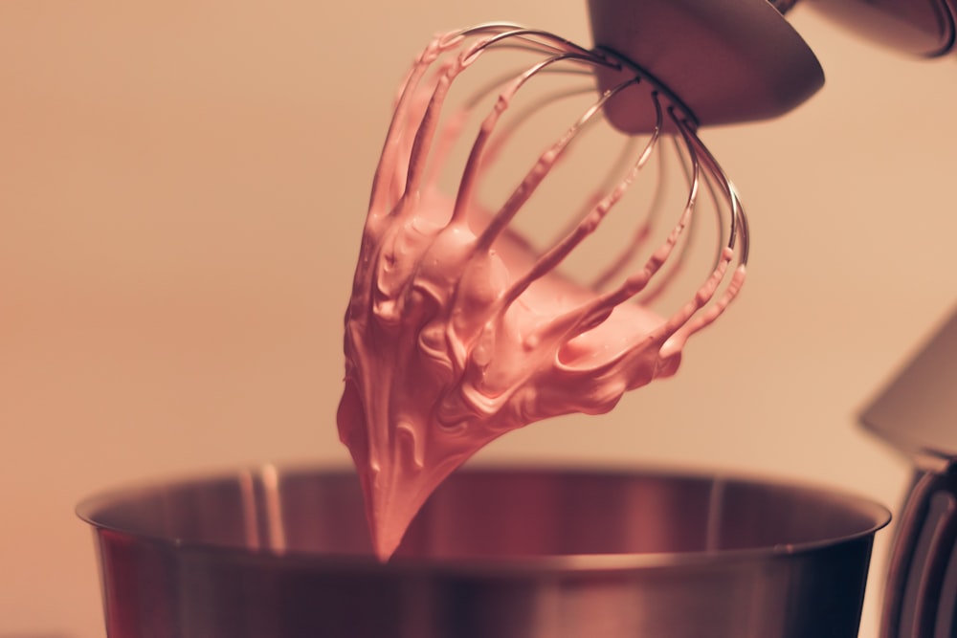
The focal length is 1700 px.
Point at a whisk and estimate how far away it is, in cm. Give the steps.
Position in the image: (499, 279)
Edges: (372, 539), (675, 0)
Span in pixels = √((675 − 372)² + (539 − 0)²) = 618 px
Real span ≈ 17.0 cm
Distance = focal length × real span ÷ span in pixels = 1700 × 17.0 ÷ 618 = 46.8 cm
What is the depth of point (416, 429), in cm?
46.3
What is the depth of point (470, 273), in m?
0.45
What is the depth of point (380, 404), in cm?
46.4
